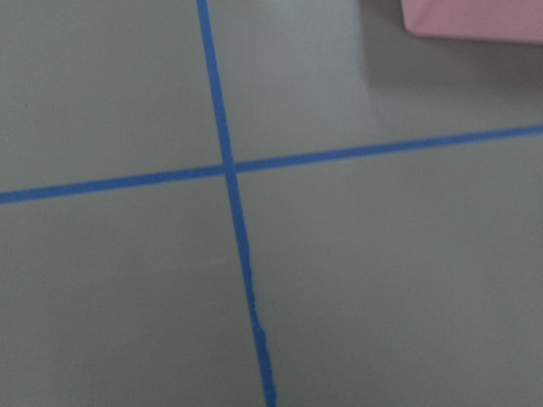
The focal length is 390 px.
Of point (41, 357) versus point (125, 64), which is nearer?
point (41, 357)

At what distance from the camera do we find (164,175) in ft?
1.13

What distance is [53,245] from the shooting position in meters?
0.32

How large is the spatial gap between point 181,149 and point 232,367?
0.19 meters

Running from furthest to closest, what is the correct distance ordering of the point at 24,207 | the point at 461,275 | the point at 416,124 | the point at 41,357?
the point at 416,124 → the point at 461,275 → the point at 24,207 → the point at 41,357

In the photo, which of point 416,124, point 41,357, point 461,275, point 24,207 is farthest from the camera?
point 416,124

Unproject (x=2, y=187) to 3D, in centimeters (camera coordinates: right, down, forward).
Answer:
(-22.1, -1.5, 32.4)

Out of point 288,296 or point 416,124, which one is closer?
point 288,296

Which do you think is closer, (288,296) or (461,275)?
(288,296)

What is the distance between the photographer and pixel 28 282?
12.20 inches

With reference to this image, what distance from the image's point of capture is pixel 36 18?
14.25 inches

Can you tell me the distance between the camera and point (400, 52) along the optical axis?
1.324 ft

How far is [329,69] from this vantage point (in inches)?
15.27

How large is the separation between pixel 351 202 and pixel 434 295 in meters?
0.11

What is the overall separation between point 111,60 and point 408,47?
0.29m

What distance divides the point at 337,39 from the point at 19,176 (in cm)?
31.8

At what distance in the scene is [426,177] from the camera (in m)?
0.38

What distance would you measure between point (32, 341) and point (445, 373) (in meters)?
0.34

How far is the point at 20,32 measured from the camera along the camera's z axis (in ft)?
1.17

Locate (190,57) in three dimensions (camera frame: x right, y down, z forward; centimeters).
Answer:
(-7.7, -14.0, 37.2)

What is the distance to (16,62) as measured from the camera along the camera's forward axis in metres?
0.35

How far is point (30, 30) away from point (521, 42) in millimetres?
497

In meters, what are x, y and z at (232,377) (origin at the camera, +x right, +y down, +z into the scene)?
(-0.032, 0.136, 0.313)
